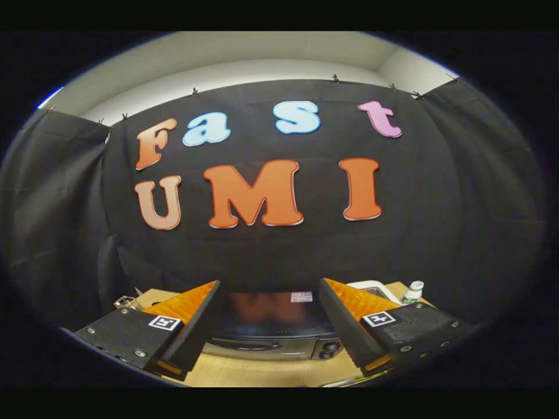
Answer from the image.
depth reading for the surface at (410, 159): 650mm
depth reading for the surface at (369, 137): 657mm
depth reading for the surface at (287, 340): 253mm
